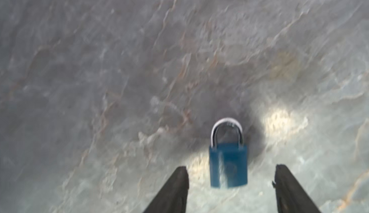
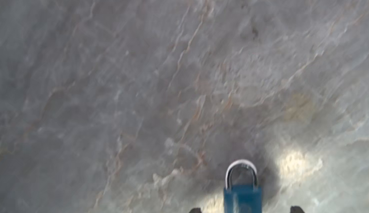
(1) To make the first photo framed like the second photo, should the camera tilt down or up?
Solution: up
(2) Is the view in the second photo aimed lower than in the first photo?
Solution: no
